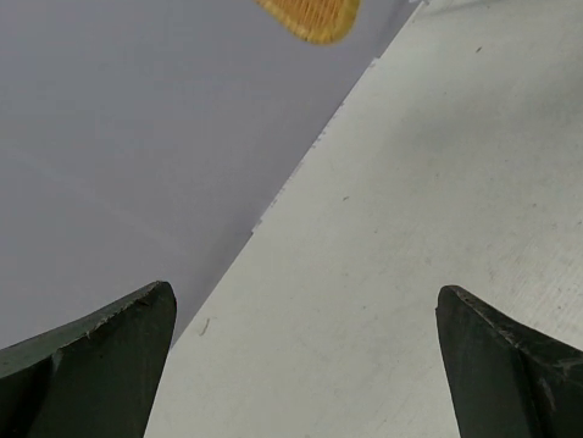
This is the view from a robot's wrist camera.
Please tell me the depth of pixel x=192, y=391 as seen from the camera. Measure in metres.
Roughly 0.569 metres
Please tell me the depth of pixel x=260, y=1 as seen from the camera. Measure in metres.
Roughly 0.410 metres
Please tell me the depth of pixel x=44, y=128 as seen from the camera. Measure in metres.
Roughly 0.606 metres
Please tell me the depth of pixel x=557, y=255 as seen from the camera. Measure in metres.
Roughly 0.282 metres
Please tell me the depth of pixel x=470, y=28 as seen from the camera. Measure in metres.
Roughly 0.531 metres
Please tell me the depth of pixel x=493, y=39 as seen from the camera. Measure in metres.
Roughly 0.478 metres
